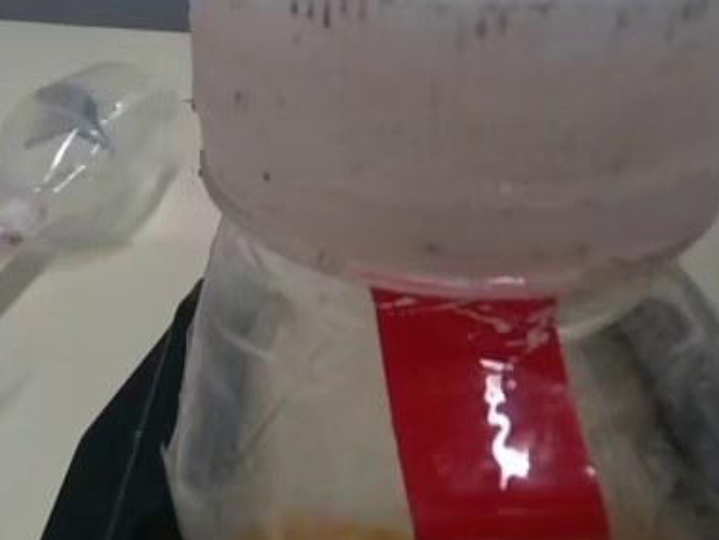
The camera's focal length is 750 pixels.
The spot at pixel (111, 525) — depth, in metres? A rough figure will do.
0.06 metres
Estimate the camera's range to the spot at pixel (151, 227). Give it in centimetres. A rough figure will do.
35 centimetres
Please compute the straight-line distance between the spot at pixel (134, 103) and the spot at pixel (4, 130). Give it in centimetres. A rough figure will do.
6 centimetres
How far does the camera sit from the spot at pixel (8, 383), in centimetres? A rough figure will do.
26 centimetres
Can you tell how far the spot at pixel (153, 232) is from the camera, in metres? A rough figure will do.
0.35 metres
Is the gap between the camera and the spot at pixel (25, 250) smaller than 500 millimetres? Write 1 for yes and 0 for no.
1
